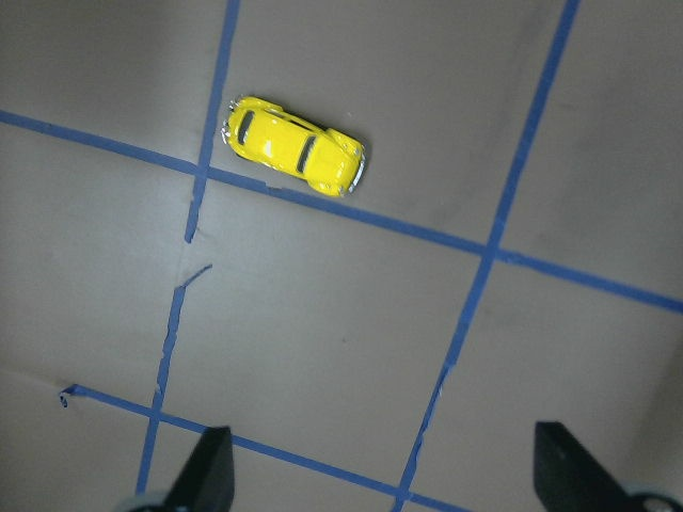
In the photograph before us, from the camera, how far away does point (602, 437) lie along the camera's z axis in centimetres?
42.7

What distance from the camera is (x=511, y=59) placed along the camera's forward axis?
1.204ft

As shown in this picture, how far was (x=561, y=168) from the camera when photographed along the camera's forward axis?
381 mm

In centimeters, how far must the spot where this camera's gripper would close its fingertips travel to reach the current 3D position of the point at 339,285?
26.7

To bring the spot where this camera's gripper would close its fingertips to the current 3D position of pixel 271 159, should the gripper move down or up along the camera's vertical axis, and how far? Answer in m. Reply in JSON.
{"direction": "up", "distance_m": 0.131}

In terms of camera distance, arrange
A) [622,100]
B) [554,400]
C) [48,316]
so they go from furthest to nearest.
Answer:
1. [48,316]
2. [554,400]
3. [622,100]

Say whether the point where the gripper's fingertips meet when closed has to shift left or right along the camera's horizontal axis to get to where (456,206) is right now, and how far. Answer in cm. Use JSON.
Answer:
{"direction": "right", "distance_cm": 7.6}

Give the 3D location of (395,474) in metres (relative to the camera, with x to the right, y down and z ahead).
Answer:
(0.044, 0.207, 0.459)

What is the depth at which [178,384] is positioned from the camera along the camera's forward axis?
46.4 cm

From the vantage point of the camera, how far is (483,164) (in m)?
0.387

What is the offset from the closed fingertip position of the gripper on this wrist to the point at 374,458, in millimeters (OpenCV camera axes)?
(13, 131, 298)

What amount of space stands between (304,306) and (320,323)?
2.1 cm

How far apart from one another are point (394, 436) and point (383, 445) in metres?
0.014

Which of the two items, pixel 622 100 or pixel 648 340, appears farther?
pixel 648 340

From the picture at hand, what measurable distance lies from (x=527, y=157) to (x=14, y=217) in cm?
44.7

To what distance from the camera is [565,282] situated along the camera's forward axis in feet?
1.313

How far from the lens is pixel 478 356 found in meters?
0.423

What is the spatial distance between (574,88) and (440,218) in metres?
0.138

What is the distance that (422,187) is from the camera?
39.7 centimetres

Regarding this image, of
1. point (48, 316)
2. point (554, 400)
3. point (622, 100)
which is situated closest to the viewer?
point (622, 100)

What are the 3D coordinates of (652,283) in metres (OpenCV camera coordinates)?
(0.243, 0.024, 0.392)

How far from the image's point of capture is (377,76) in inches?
15.03

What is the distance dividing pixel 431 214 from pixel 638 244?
0.163 metres

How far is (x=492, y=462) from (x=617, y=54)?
0.351 metres

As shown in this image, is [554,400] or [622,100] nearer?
[622,100]

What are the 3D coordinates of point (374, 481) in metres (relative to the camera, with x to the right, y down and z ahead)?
(0.025, 0.216, 0.464)

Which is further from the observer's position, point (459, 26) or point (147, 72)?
point (147, 72)
